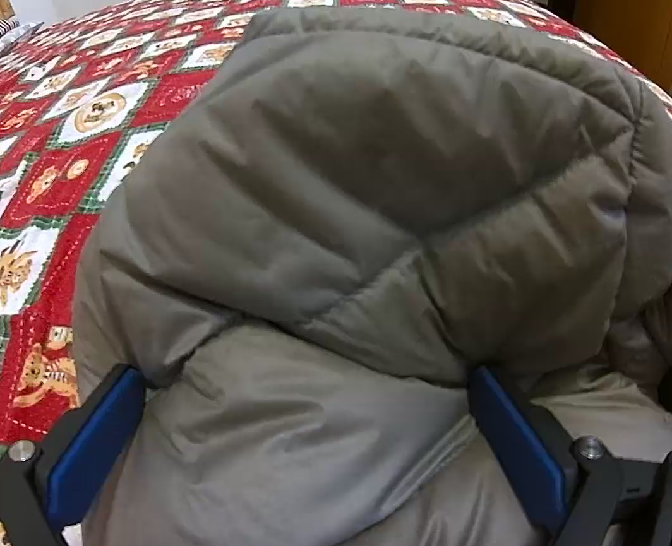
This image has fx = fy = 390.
Camera-to-point at (61,331) range (cm)? Roughly is fine. Leave out the unit.
Answer:
15
Can you tell me which is farther away, the point at (403,403) or the point at (46,425)?
Answer:
point at (46,425)
Give the range difference of the point at (39,129) relative to the point at (343,182). Use cm. Roughly is fine. Leave out the unit.
Answer:
23
